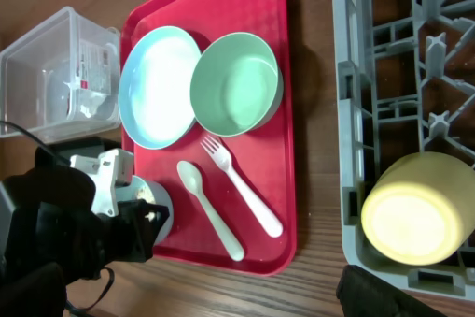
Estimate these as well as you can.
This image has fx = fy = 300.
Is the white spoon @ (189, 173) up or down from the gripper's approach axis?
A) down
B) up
A
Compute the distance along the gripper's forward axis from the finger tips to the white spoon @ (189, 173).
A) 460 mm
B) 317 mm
B
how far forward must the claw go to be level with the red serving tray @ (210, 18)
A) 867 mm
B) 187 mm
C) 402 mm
C
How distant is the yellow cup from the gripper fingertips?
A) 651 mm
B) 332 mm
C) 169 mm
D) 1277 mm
C
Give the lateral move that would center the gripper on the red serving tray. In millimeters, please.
right: 9 mm
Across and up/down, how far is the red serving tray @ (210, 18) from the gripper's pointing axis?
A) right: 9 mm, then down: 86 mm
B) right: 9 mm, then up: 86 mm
B
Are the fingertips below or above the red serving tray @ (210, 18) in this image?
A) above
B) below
B
